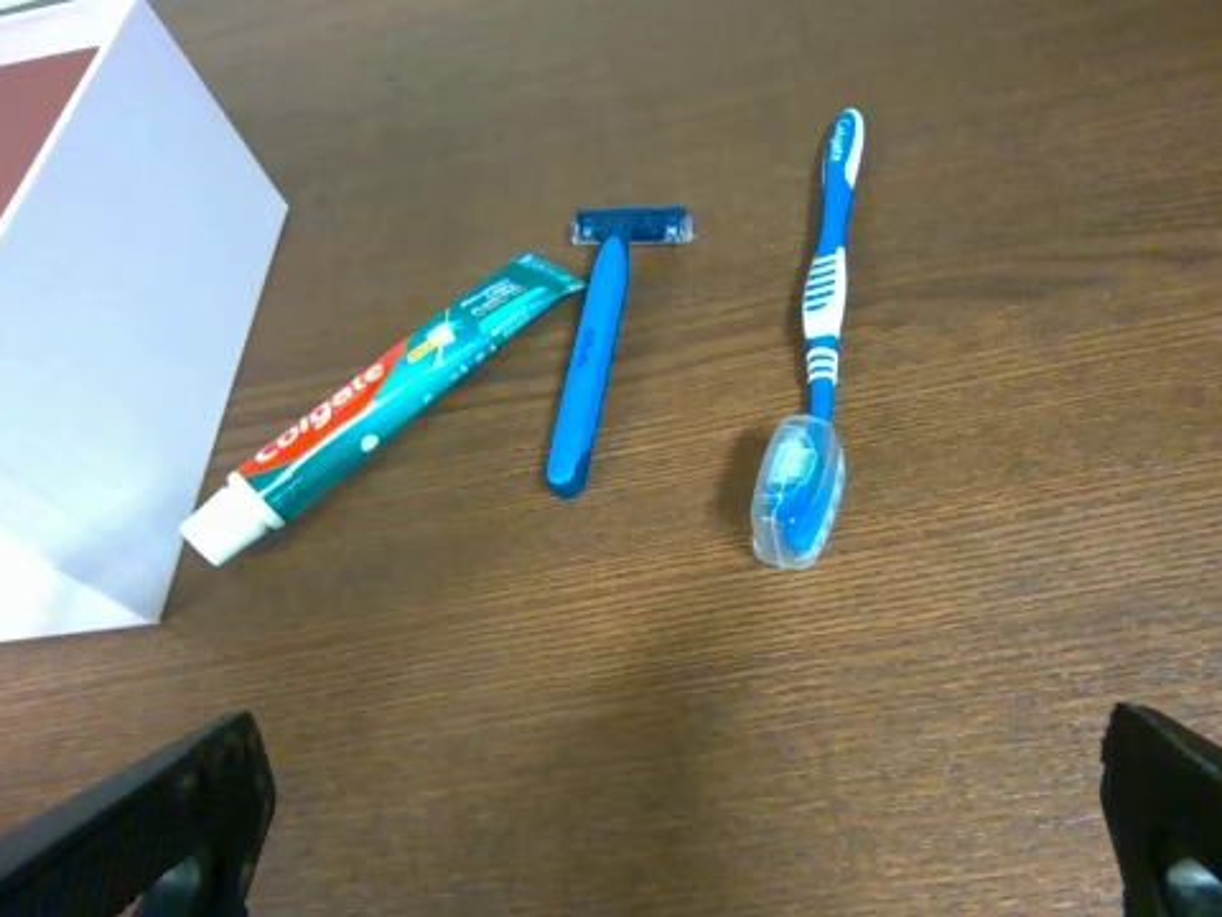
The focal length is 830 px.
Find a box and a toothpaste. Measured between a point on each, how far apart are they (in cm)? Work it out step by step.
Box: at (75, 207), depth ~ 23.1 cm
Toothpaste: at (324, 447), depth ~ 24.8 cm
Offset in the image plane ~ 9.3 cm
Depth offset = 24.8 - 23.1 = 1.7 cm
Total distance = sqrt(offset in the image plane**2 + depth offset**2) = sqrt(9.3**2 + 1.7**2) = 9.5 cm
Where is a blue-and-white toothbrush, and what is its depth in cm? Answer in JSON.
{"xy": [793, 500], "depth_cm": 20.7}
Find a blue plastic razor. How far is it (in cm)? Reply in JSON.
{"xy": [640, 225], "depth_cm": 29.3}
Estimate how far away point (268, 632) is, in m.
0.236
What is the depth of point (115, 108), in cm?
25.2
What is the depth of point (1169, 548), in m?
0.203
